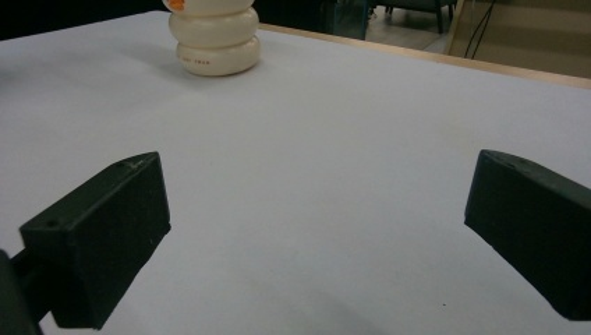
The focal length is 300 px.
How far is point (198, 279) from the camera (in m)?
0.15
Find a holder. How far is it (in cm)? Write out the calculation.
Position in the image: (215, 38)
Edges: (174, 38), (257, 38)
Size in pixels = 257 − 174 = 83 px
True size ≈ 9.3 cm
Distance = focal length × true size ÷ size in pixels = 300 × 9.3 ÷ 83 = 33.6 cm
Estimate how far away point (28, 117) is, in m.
0.29
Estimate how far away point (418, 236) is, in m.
0.17
